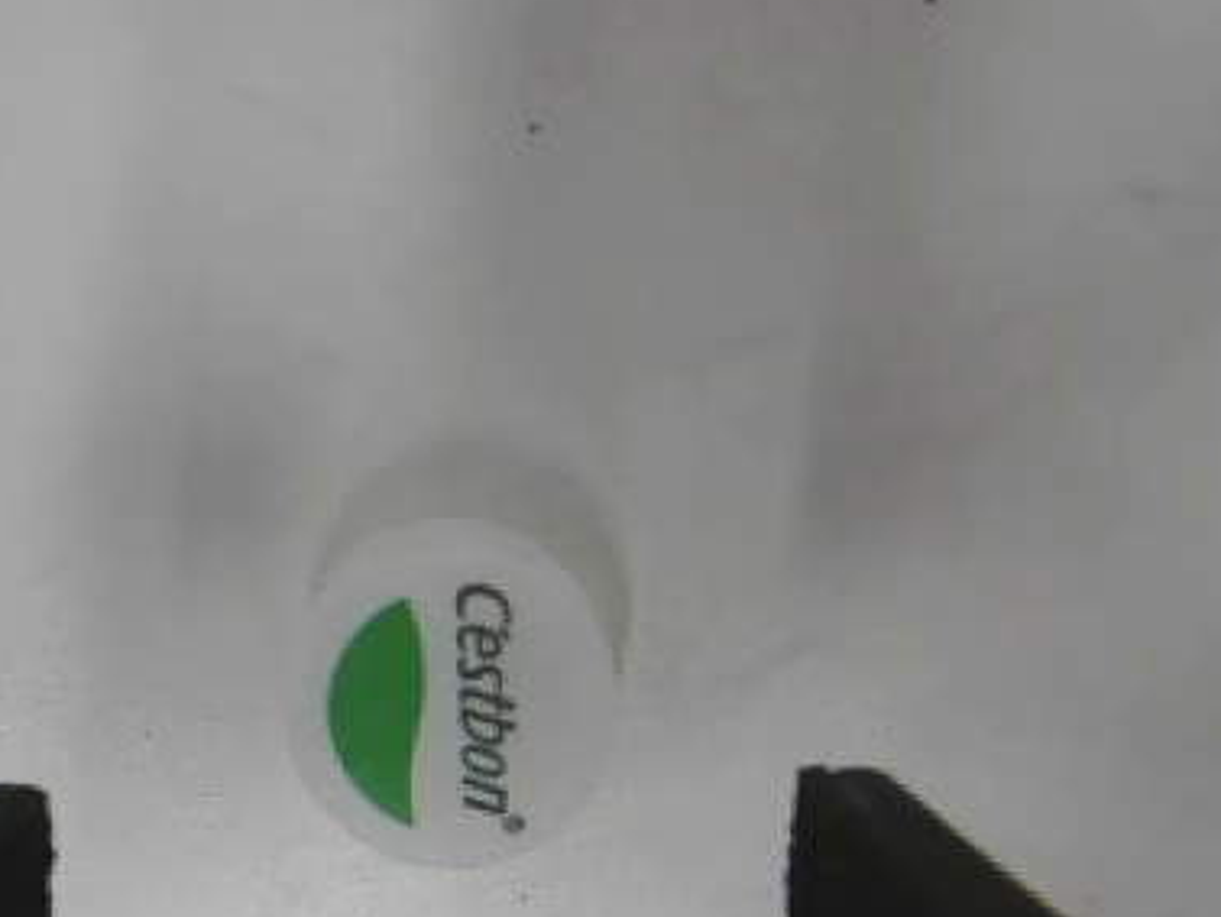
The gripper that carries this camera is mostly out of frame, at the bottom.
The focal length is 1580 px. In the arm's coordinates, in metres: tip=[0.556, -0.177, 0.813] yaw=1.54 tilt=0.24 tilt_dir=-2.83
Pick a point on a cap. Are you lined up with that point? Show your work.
Cap: at (458, 688)
Going straight down, the gripper lands at: (438, 798)
Offset right in the picture ≈ 0.002 m
Offset up in the picture ≈ 0.010 m
Picture right, in the arm's axes = (cos(yaw), sin(yaw)) = (cos(1.54), sin(1.54)) = (0.031, 1.000)
Picture up, in the arm's axes = (-sin(yaw), cos(yaw)) = (-1.000, 0.031)
Move = offset right × picture right + offset up × picture up = 0.002 × (0.031, 1.000) + 0.010 × (-1.000, 0.031) = (-0.010, 0.002) m
Goal = tip + move = (0.556, -0.177) + (-0.010, 0.002) = (0.546, -0.175) m
Distance to move = √((-0.010)² + 0.002²) = 0.010 m
Lined up (within 0.02 m)? 0.010 < 0.02, so yes
